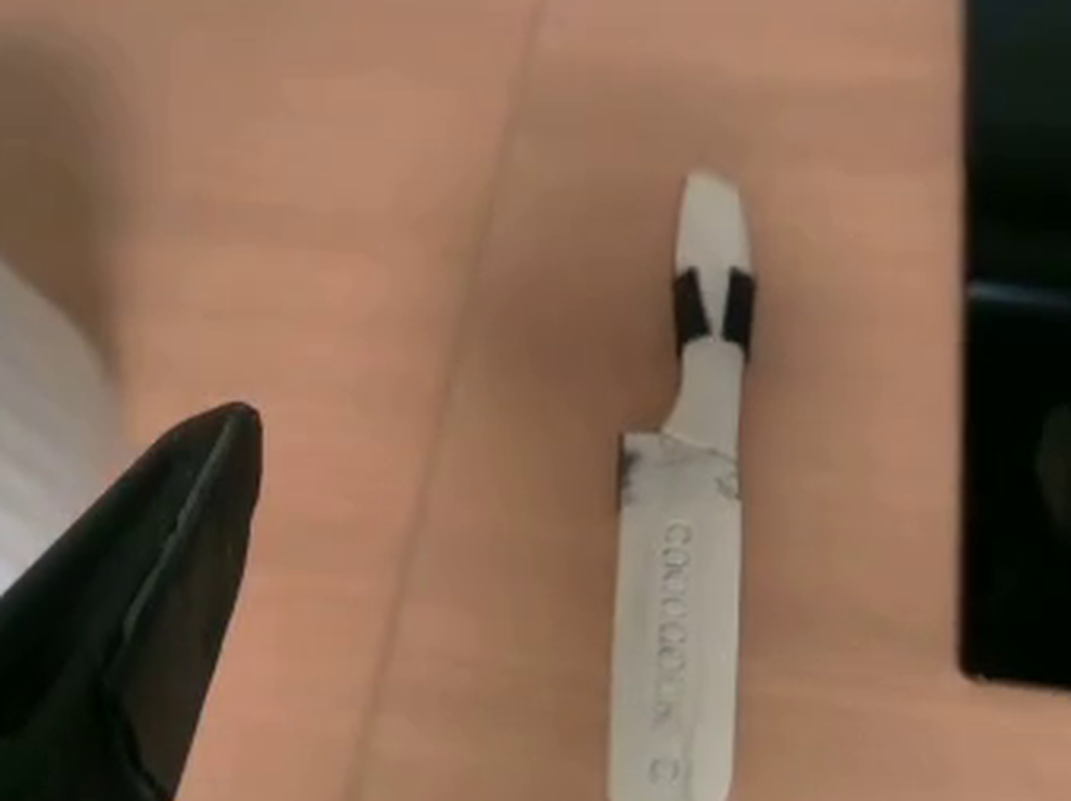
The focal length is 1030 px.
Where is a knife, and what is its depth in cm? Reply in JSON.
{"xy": [682, 473], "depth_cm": 36.7}
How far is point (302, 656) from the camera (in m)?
0.37
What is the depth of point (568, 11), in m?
0.49
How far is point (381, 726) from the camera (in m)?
0.35
